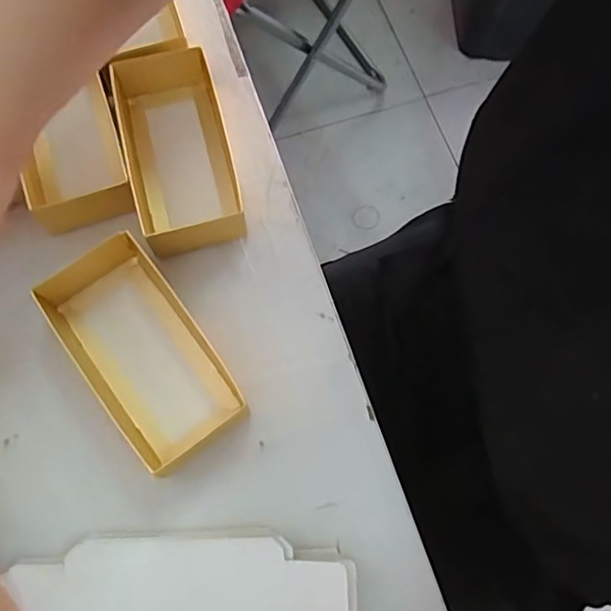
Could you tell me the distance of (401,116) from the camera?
1219mm

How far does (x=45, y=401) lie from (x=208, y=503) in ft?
0.343

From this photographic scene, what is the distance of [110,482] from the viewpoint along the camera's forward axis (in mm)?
297

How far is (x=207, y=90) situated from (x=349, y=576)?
294mm

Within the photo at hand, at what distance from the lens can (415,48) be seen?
4.313ft

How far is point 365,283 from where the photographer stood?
1.717 ft

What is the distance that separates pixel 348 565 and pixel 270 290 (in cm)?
14.9

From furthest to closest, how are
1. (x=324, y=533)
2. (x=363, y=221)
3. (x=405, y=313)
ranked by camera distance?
(x=363, y=221), (x=405, y=313), (x=324, y=533)

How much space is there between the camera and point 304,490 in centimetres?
29.7

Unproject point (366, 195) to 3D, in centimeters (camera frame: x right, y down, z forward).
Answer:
(12.5, -22.4, 116.9)

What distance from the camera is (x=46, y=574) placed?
0.858ft

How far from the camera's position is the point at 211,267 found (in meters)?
0.333

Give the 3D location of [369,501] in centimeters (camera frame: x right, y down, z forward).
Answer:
(3.3, 10.0, 29.4)

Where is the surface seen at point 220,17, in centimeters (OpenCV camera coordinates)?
(-5.8, -19.8, 39.6)

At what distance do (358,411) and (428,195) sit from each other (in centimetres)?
92.3

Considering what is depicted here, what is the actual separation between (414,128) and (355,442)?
3.352 ft

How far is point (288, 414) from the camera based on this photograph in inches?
12.12

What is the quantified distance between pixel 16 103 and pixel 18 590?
8.68 inches

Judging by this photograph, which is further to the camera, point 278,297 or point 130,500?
point 278,297

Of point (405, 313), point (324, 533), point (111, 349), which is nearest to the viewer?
point (324, 533)

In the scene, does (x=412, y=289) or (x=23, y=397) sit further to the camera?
(x=412, y=289)

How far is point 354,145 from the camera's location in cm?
120.6
